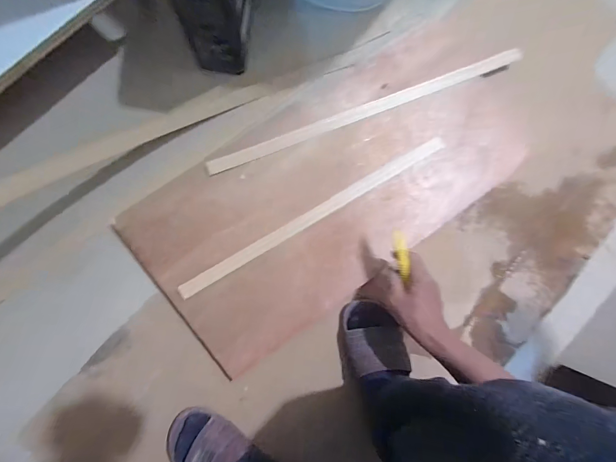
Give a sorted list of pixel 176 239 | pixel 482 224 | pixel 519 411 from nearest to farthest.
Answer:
pixel 519 411, pixel 176 239, pixel 482 224

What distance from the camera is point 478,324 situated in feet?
1.905

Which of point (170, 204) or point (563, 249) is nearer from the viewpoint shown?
point (170, 204)

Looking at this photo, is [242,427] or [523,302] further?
[523,302]

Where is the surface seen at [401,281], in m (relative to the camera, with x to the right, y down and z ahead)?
(0.141, 0.076, 0.460)

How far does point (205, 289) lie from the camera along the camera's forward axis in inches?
20.47

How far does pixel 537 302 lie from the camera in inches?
23.48

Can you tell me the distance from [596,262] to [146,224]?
3.106 feet

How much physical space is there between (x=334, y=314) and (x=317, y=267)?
0.298ft

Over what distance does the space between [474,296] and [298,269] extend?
1.126 ft

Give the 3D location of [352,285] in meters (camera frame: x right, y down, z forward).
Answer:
(0.080, 0.097, 0.551)

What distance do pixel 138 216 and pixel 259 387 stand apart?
359 millimetres

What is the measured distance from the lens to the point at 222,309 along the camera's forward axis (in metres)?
0.528

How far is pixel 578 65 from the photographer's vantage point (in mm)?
607

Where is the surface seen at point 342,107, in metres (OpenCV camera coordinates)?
(0.063, -0.223, 0.552)

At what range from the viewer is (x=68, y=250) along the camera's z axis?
0.548m

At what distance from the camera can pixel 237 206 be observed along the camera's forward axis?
52.9 centimetres

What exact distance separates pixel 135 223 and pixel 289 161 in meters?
0.278

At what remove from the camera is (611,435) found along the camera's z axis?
15.9cm

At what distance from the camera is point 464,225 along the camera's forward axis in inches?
23.19

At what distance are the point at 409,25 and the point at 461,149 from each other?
25.5 centimetres

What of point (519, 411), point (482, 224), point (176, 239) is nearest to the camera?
point (519, 411)

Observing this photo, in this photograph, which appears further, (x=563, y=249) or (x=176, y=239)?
(x=563, y=249)
